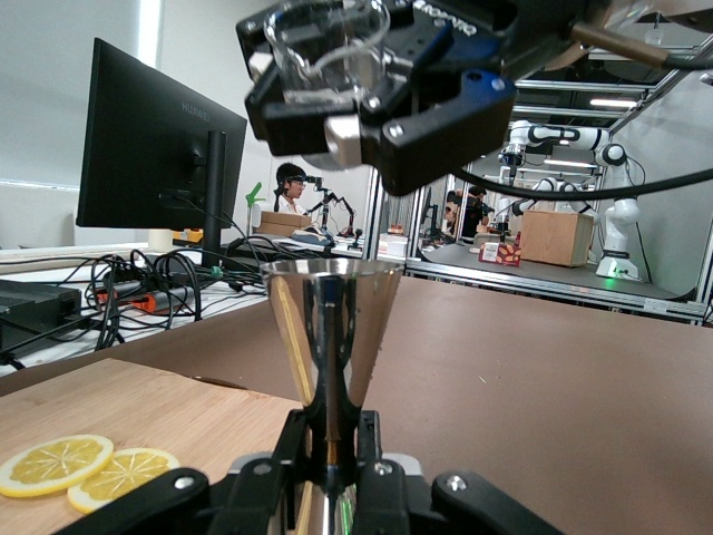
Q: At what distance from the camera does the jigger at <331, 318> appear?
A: Approximately 115 mm.
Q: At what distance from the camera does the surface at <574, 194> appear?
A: Approximately 332 mm.
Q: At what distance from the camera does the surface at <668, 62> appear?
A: Approximately 212 mm.
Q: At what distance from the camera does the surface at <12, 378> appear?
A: Approximately 393 mm.
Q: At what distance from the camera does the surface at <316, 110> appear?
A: Approximately 187 mm.
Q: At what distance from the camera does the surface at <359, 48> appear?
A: Approximately 184 mm.
